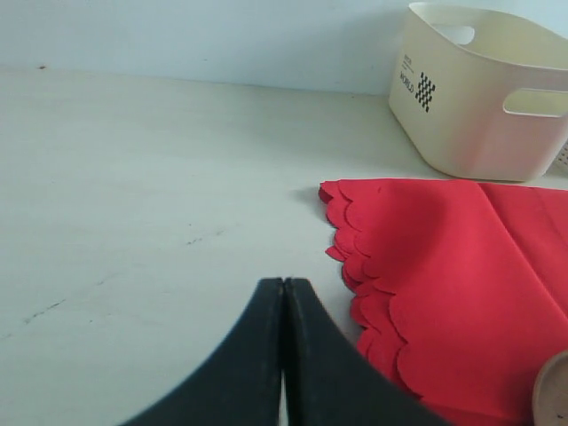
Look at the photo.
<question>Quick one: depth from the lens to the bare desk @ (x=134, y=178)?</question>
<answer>17.2 in.</answer>
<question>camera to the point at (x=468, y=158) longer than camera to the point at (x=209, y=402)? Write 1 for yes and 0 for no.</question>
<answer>1</answer>
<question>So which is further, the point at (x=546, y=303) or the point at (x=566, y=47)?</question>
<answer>The point at (x=566, y=47).</answer>
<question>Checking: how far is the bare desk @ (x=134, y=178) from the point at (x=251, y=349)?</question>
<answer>15.2 in.</answer>
